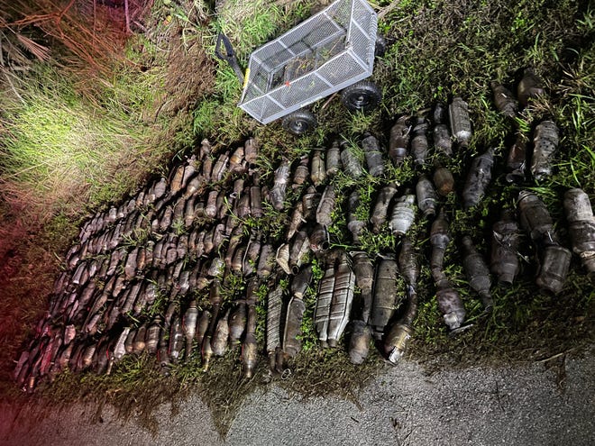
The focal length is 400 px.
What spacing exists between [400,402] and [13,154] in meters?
6.30

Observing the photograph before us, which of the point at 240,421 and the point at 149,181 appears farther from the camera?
the point at 149,181

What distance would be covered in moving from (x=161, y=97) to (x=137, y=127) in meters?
0.51

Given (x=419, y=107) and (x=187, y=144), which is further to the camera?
(x=187, y=144)

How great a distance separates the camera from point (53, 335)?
510cm

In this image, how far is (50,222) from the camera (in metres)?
6.23

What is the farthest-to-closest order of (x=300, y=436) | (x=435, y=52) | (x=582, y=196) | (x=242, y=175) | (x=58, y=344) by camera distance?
(x=58, y=344) > (x=242, y=175) > (x=435, y=52) > (x=300, y=436) > (x=582, y=196)

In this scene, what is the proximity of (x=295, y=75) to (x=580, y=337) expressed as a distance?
2884 millimetres

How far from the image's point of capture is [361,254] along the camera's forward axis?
2.89 meters

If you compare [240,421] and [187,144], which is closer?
[240,421]

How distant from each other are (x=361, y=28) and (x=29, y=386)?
18.3ft

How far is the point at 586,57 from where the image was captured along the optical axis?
260 centimetres

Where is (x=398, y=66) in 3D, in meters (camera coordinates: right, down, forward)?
(0.85, -1.32, 3.39)

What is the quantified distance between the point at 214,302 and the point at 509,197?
2.48 meters

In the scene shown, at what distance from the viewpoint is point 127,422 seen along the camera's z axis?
384cm

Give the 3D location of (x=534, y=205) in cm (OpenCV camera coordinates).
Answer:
(139, -10, 236)

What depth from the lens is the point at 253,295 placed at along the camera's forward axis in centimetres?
336

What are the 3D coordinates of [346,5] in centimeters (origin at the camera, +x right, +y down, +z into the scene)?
(43, -189, 351)

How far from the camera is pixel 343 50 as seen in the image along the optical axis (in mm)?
3094

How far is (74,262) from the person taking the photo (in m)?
5.38

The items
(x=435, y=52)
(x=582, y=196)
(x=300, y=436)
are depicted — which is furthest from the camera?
(x=435, y=52)

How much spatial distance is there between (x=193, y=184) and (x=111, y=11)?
9.73 feet

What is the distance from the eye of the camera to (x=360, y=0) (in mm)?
3311
